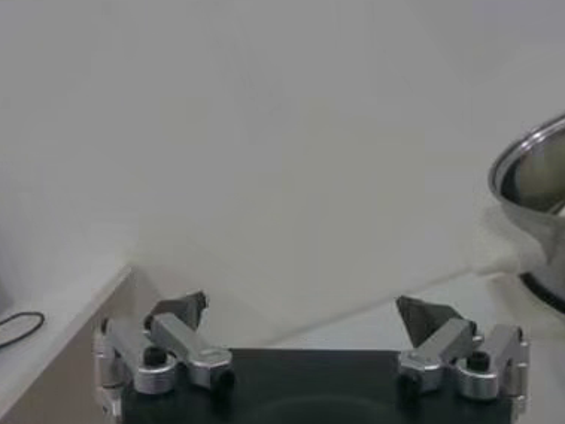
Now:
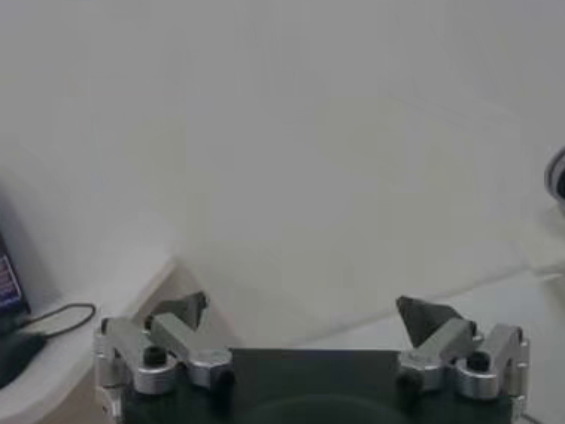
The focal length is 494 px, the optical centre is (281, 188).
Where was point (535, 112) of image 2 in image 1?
[487, 112]
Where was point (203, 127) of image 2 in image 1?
[157, 128]
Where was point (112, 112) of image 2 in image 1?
[62, 113]
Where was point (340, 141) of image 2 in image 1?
[296, 141]
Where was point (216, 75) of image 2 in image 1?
[170, 75]
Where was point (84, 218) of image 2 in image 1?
[34, 223]
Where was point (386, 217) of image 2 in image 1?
[344, 217]
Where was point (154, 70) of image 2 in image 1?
[105, 70]
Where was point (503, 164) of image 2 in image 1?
[456, 163]
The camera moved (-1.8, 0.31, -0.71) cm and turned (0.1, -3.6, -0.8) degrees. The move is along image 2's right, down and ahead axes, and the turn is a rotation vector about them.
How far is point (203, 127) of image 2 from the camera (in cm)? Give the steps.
Match in image 1: (157, 128)
Lens distortion: small
Without the rotation = (157, 128) rotated by (-0.1, 3.6, 0.8) degrees = (190, 128)
Disparity in x = 190 − 203 = -13 px
Pixels from centre = 190 − 281 = -91 px
Depth = (focal length × move right − pixels from centre × move ahead) ÷ disparity = (494 × (-1.8) − (-91) × (-0.71)) ÷ (-13) = (-889.2 − 64.61) ÷ (-13) = -953.81 ÷ (-13) = 73.4 cm
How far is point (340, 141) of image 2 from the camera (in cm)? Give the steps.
Match in image 1: (296, 141)
Lens distortion: small
Without the rotation = (296, 141) rotated by (-0.1, 3.6, 0.8) degrees = (328, 142)
Disparity in x = 328 − 340 = -12 px
Pixels from centre = 328 − 281 = 47 px
Depth = (focal length × move right − pixels from centre × move ahead) ÷ disparity = (494 × (-1.8) − 47 × (-0.71)) ÷ (-12) = (-889.2 − (-33.37)) ÷ (-12) = -855.83 ÷ (-12) = 71.3 cm
